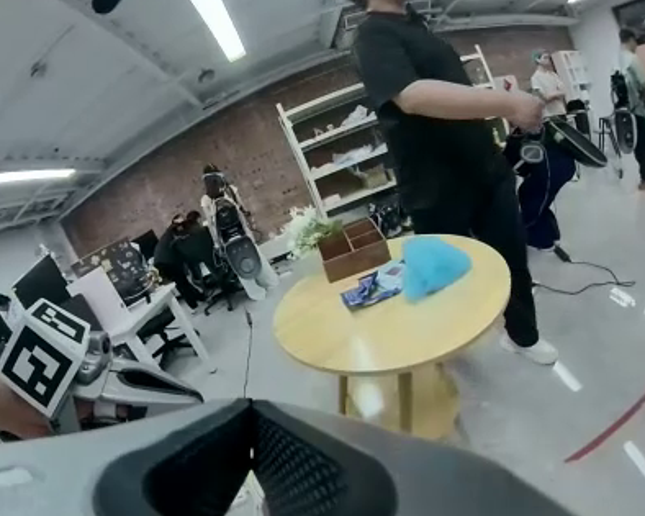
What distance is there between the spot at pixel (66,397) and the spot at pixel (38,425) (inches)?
around 1.8 in

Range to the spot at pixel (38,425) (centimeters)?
around 8.8 cm

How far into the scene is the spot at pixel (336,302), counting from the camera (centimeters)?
around 64.2 cm

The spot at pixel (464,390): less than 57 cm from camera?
no

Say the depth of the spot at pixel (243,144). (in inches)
around 135.5 in

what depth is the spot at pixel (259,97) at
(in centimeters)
around 330.6 cm

